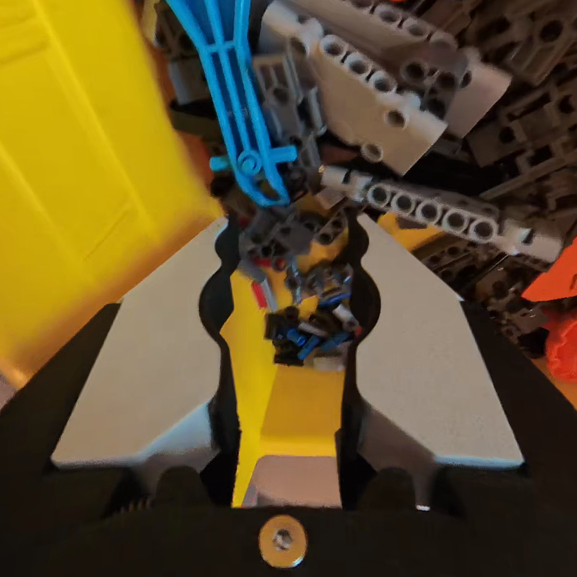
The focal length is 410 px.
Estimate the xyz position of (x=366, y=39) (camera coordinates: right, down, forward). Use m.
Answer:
(0.021, -0.067, 0.104)

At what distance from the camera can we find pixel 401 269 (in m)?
0.103

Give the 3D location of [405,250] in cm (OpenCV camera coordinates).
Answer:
(3.2, -1.1, 11.0)

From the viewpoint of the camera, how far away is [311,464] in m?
0.325

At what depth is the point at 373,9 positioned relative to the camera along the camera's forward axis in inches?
3.96

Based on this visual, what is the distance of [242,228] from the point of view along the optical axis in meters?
0.171

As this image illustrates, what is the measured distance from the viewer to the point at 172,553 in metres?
0.053

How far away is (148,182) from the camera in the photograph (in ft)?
0.403

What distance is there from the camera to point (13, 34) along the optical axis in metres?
0.083

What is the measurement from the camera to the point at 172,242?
136 millimetres

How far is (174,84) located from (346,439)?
0.107 metres

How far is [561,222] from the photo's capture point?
0.135 m

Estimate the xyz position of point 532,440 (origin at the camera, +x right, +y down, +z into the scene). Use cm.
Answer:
(3.9, 2.3, 6.7)
